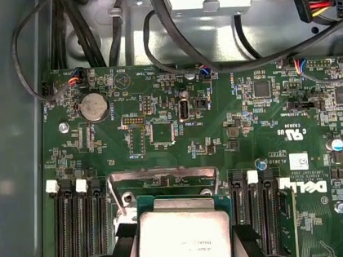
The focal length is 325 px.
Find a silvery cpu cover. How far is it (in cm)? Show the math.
Position in the image: (161, 179)
Endpoints: (109, 195), (217, 177)
Size in pixels = √((217 − 109)² + (195 − 177)²) = 109 px
Physical size ≈ 7.6 cm
Distance = focal length × physical size / size in pixels = 325 × 7.6 / 109 = 22.7 cm
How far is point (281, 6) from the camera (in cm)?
25.6
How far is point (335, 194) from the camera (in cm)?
22.5
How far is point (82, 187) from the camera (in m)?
0.216
